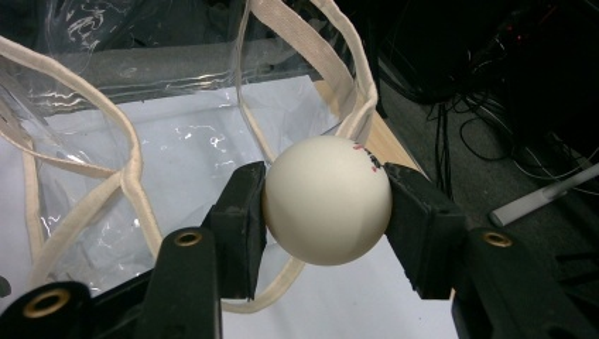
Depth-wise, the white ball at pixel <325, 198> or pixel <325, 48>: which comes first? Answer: the white ball at pixel <325, 198>
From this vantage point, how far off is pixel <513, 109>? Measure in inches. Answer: approx. 58.3 inches
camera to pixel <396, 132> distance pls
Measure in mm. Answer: approx. 1380 millimeters
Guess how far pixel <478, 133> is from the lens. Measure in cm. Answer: approx. 150.3 centimeters
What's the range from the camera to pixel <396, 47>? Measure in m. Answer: approx. 1.536 meters
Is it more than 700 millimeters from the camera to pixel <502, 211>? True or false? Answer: true
